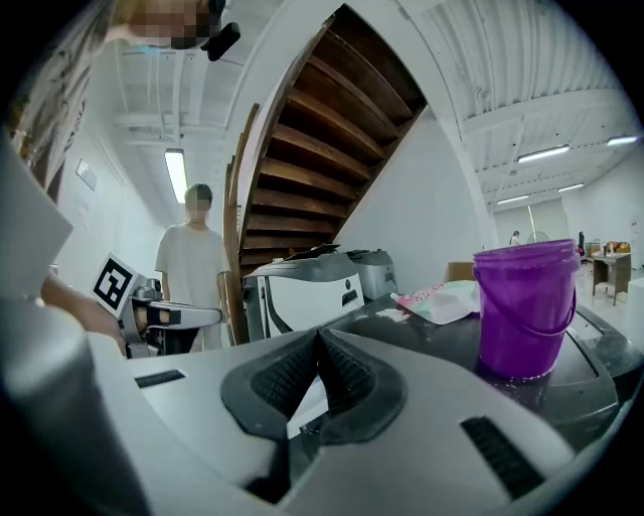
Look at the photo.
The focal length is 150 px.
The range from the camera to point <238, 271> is 146.9 cm.
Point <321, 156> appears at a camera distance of 111.9 cm.
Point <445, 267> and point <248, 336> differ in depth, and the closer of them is point <445, 267>.
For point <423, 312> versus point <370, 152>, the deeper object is point <370, 152>.
